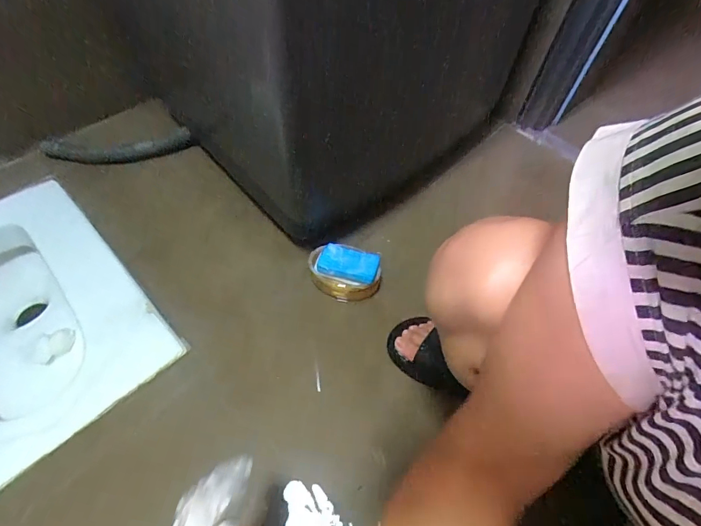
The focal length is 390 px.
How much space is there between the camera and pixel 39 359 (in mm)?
719

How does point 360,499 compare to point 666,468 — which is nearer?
point 666,468

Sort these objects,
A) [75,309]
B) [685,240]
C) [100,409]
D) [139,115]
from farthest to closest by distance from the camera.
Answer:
[139,115]
[75,309]
[100,409]
[685,240]

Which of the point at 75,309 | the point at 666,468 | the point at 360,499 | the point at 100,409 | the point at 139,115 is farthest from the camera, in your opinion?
the point at 139,115

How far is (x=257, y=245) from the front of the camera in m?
0.740

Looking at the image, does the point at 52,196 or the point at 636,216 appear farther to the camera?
the point at 52,196

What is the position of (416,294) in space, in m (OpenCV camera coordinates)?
(0.123, 0.060, 0.735)

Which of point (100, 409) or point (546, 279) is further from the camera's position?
point (100, 409)

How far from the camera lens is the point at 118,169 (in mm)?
861

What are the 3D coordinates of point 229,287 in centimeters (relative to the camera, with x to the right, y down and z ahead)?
(-22.1, 4.5, 71.9)

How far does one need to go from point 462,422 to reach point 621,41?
3.022 feet

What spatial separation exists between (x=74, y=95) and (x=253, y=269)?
0.521 m

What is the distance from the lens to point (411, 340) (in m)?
0.653

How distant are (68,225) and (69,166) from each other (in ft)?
0.579

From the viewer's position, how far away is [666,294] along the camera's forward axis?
167 mm

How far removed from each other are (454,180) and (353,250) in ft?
1.245

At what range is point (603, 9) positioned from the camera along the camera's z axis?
738mm

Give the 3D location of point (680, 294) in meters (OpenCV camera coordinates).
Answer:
(0.138, 0.013, 0.165)

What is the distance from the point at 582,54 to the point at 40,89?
1.102 metres

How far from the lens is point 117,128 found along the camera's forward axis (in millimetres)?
844

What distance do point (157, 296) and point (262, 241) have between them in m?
0.213

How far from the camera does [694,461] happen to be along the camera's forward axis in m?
0.189

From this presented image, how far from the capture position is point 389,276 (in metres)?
0.739
